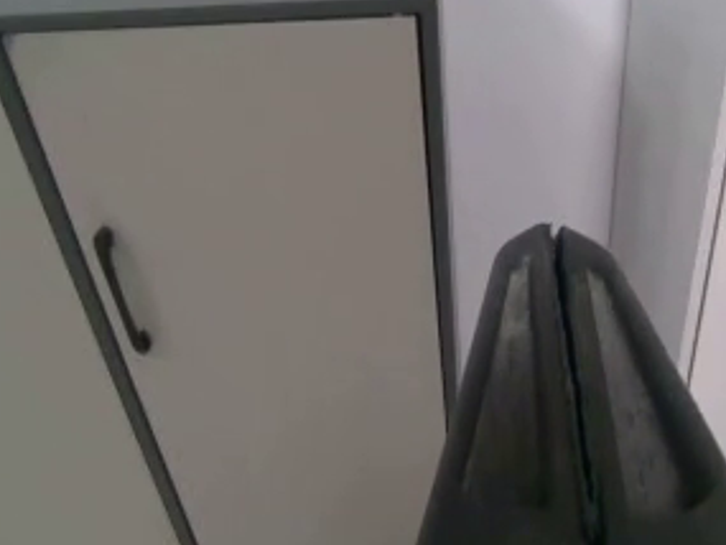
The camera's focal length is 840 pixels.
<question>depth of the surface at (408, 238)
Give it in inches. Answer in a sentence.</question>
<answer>In this image, the depth of the surface at (408, 238) is roughly 23 inches.</answer>
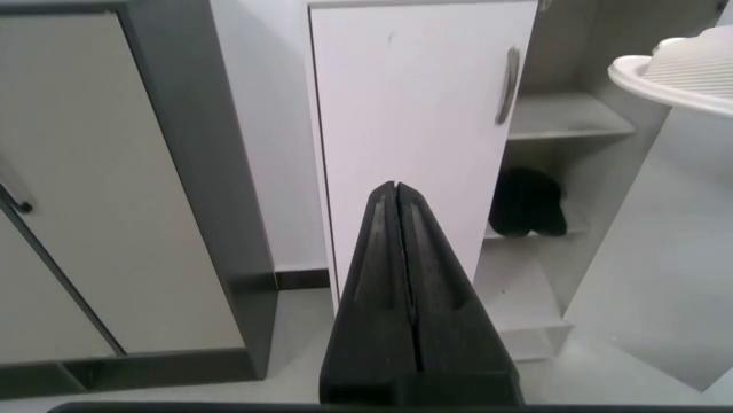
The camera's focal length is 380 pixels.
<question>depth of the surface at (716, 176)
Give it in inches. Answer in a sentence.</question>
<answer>In this image, the depth of the surface at (716, 176) is roughly 20 inches.</answer>
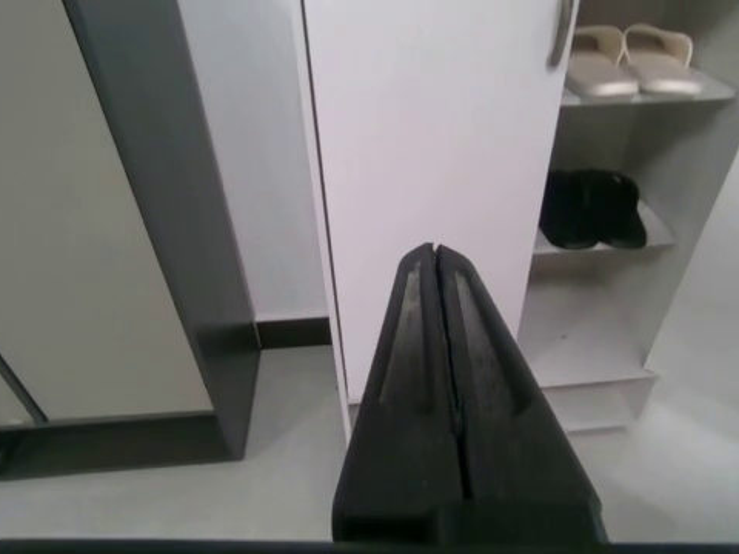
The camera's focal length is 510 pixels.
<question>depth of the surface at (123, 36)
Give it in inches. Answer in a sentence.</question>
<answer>In this image, the depth of the surface at (123, 36) is roughly 21 inches.</answer>
